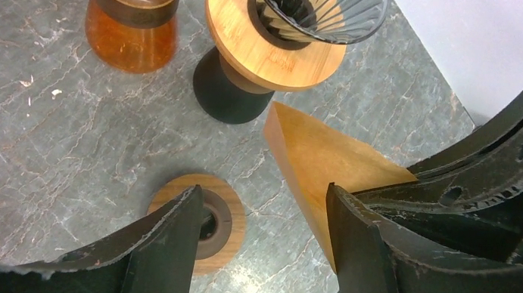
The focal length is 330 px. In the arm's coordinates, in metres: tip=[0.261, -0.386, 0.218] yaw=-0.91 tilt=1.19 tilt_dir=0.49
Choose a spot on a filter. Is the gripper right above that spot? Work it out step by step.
Filter: pixel (321, 155)
Spot straight below the gripper: (188, 222)
Offset right in the picture ≈ 0.022 m
Offset up in the picture ≈ 0.017 m
Picture right, in the arm's axes = (cos(yaw), sin(yaw)) = (cos(-0.91), sin(-0.91)) = (0.614, -0.790)
Picture up, in the arm's axes = (-sin(yaw), cos(yaw)) = (0.790, 0.614)
Move = offset right * picture right + offset up * picture up = 0.022 * (0.614, -0.790) + 0.017 * (0.790, 0.614) = (0.027, -0.007) m
Target = tip + move = (0.261, -0.386) + (0.027, -0.007) = (0.288, -0.393) m
Distance to move = sqrt(0.027^2 + (-0.007)^2) = 0.028 m
Lined up (within 0.02 m)? 0.028 >= 0.02, so no
